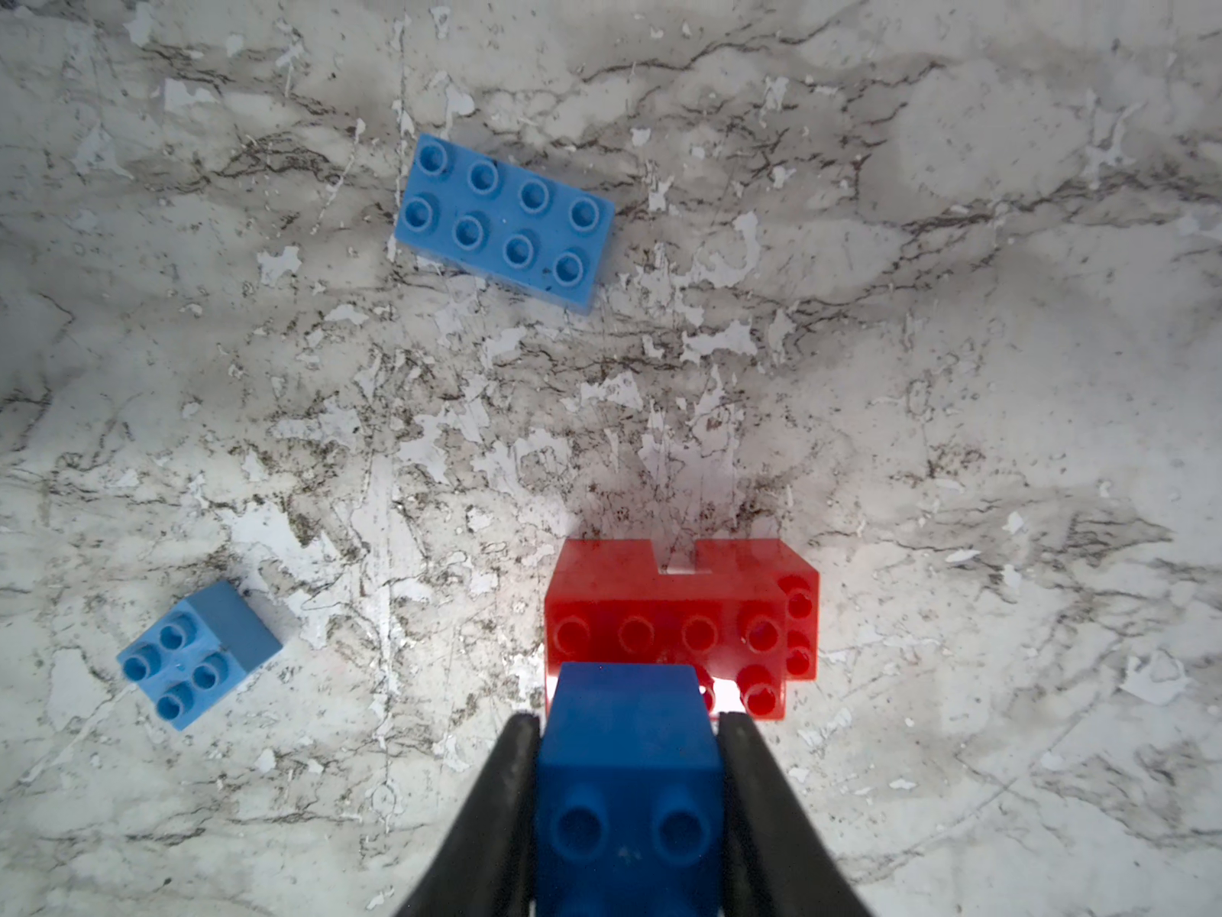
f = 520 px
Input: If the small light blue square brick seen at (198, 653) and the dark blue brick seen at (628, 763) exchange spots in this image, where does the dark blue brick seen at (628, 763) sit relative to the small light blue square brick seen at (198, 653), right or left?
(a) left
(b) right
Output: a
Input: For which would a laser rangefinder at the camera measure a shorter light flight time: the dark blue brick seen at (628, 763) or the light blue oblong brick seen at (502, 223)?
(a) the light blue oblong brick
(b) the dark blue brick
Output: b
Input: Would pulling the small light blue square brick seen at (198, 653) to the left bring it closer to the centre of the photo?
(a) no
(b) yes
Output: a
Input: Moving straight from the camera at a steady speed, which of the light blue oblong brick seen at (502, 223) or the dark blue brick seen at (628, 763) would be reached later?
(a) the dark blue brick
(b) the light blue oblong brick
Output: b
Input: Going from the top of the image toward the bottom, which do you get to later: the small light blue square brick seen at (198, 653) or the light blue oblong brick seen at (502, 223)?
(a) the small light blue square brick
(b) the light blue oblong brick
Output: a
